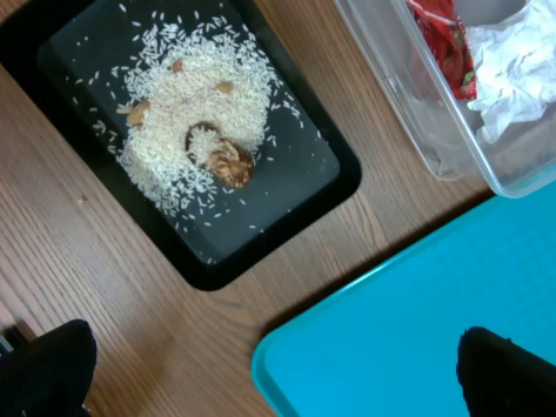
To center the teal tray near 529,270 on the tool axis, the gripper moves 268 millimetres to the right and 168 millimetres down.
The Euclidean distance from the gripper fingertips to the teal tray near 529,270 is 412 millimetres.
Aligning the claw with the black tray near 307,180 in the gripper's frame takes 26 millimetres to the right and 66 millimetres down.
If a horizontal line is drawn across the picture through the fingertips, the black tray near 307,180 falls above it.
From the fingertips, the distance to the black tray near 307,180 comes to 278 millimetres.
